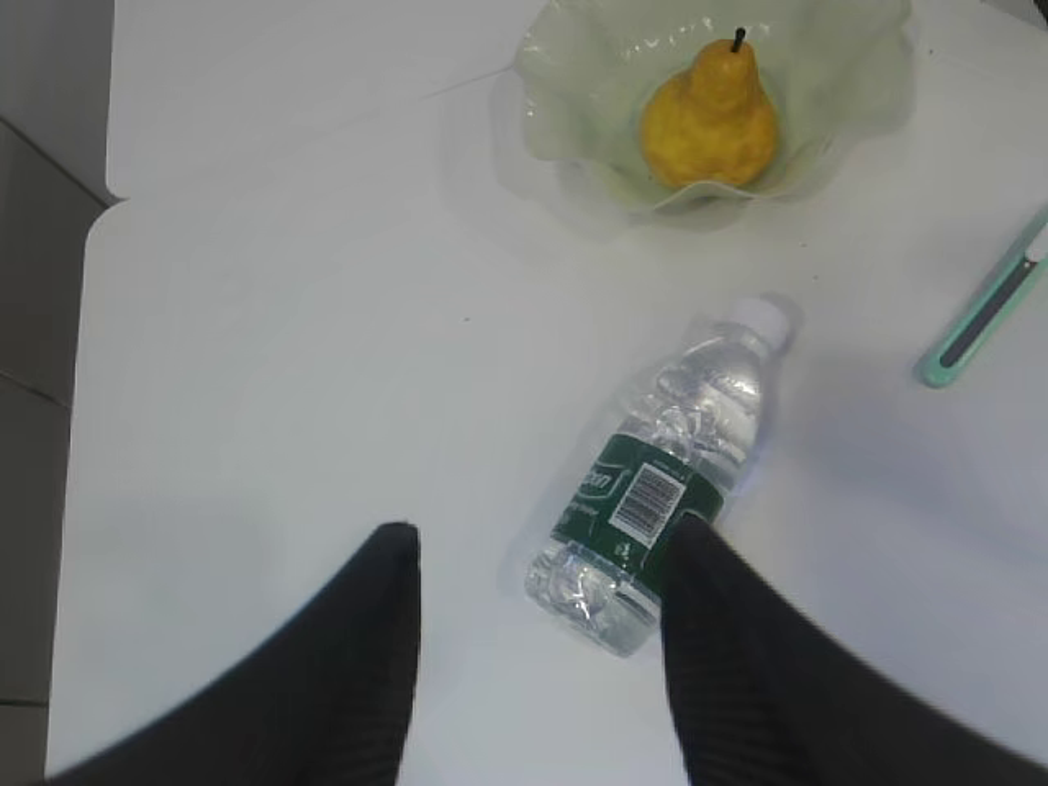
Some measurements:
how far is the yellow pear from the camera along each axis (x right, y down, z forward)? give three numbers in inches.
(3.8, -5.0, 16.7)
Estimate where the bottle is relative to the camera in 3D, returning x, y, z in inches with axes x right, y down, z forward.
(2.7, 1.5, 14.0)
